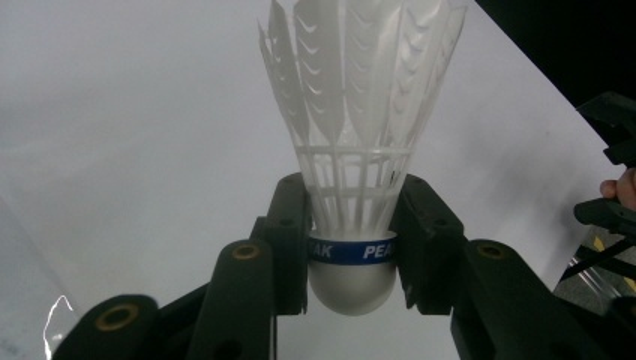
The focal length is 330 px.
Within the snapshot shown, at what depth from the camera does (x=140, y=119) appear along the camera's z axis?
10.16 inches

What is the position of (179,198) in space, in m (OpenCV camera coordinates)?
(-0.106, 0.014, 0.248)

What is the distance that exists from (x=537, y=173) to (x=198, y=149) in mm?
374

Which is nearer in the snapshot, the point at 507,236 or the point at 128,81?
the point at 128,81

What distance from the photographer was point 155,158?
0.252m

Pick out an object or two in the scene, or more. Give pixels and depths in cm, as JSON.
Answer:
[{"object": "shuttlecock", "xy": [356, 186], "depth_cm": 7.3}]

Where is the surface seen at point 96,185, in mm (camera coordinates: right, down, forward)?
(-160, 4, 233)

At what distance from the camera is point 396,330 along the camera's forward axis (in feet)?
0.873

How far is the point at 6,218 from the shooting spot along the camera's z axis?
210 mm

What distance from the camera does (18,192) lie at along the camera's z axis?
0.217m

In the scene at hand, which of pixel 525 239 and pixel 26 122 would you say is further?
pixel 525 239

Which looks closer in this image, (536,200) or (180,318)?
(180,318)

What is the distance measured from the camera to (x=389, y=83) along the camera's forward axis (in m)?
0.064

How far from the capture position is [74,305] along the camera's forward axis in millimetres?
205

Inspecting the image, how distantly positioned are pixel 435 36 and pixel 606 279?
1.696 m

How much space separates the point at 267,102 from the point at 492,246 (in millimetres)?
261

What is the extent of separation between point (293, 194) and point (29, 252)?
0.220 metres

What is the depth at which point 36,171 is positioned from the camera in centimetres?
22.4
